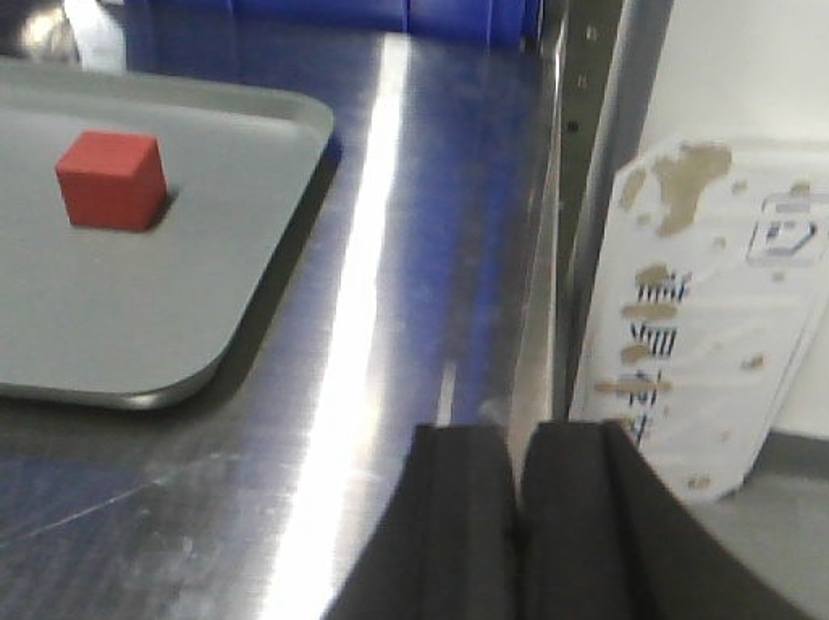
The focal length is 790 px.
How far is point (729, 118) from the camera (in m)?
0.857
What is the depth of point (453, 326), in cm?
35.8
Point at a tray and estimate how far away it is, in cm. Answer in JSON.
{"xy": [117, 320], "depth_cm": 33.6}
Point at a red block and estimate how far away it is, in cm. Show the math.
Position in the image: (109, 175)
Endpoints: (108, 228), (114, 133)
Span in pixels = sqrt((114 - 108)**2 + (228 - 133)**2) = 95 px
True span ~ 4.5 cm
Distance from the camera = focal length * true span / span in pixels = 790 * 4.5 / 95 = 37.4 cm
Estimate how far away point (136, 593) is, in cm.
25.2
